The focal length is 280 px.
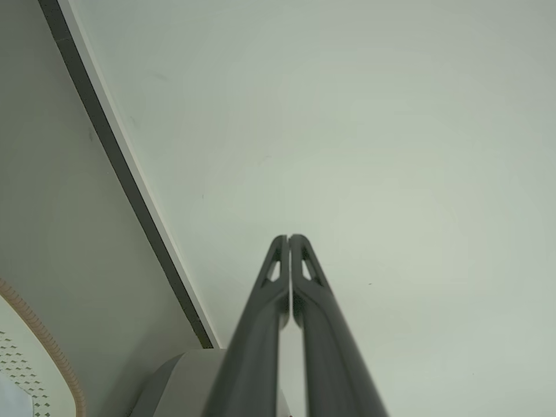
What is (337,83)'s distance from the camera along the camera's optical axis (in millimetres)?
555

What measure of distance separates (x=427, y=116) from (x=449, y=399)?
3.396ft

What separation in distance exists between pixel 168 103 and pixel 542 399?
1.553 meters

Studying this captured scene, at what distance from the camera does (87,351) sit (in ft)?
1.788

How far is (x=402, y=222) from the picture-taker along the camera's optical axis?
675 mm

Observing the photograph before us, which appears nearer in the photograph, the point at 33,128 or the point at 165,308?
the point at 33,128

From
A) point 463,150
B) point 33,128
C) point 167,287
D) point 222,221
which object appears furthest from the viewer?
point 167,287

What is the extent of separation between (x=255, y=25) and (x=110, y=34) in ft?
0.940

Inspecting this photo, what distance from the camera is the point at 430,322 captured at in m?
0.809

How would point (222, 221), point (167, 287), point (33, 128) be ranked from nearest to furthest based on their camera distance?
1. point (33, 128)
2. point (222, 221)
3. point (167, 287)

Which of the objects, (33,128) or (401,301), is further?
(401,301)

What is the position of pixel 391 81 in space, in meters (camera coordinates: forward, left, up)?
(0.544, -0.217, 0.244)

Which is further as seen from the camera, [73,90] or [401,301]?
[401,301]

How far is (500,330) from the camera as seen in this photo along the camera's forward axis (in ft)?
2.608

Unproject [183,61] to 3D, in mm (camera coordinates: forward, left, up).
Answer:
(565, 185, 290)

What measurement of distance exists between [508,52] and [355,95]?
28.1cm

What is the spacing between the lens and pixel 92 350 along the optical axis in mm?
558

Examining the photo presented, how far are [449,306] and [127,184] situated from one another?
92.4 cm

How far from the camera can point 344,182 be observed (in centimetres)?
64.6

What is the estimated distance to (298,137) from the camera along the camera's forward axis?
61.1 cm

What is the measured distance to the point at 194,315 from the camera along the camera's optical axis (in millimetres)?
887

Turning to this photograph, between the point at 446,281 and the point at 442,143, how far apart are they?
382mm

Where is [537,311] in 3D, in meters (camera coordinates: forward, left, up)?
(0.747, -0.736, -0.291)
